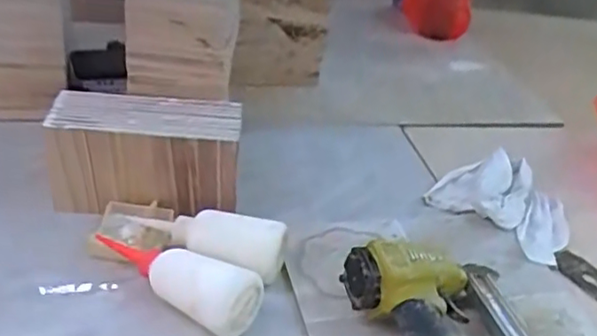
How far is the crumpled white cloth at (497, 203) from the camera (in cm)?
78.6
